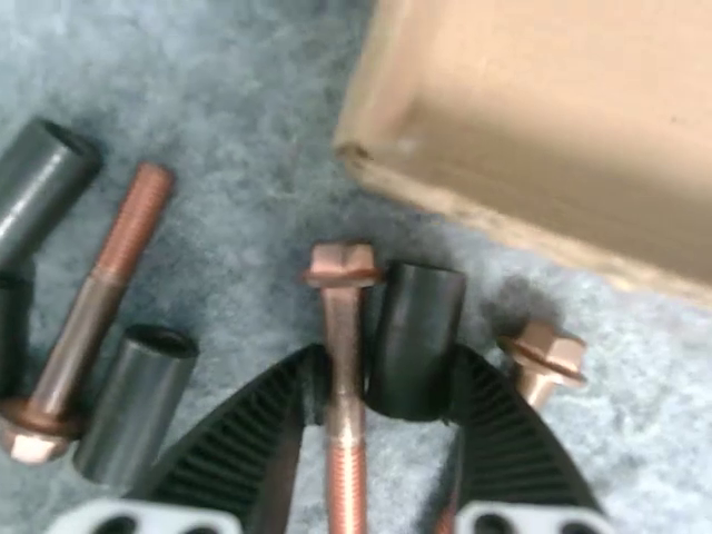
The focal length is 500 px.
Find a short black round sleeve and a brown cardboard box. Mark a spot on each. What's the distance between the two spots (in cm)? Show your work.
Short black round sleeve: pixel (414, 335), depth ≈ 11.0 cm
Brown cardboard box: pixel (556, 124), depth ≈ 11.7 cm
Difference in the image plane ≈ 5.9 cm
Depth difference = 11.7 - 11.0 = 0.7 cm
Distance = √(difference in the image plane² + depth difference²) = √(5.9² + 0.7²) = 5.9 cm
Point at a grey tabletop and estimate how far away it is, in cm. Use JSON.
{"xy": [224, 67], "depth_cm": 12.1}
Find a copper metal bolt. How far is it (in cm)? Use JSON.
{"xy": [339, 379], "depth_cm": 11.7}
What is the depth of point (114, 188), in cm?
12.4
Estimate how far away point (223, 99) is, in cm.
12.2
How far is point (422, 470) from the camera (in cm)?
12.4
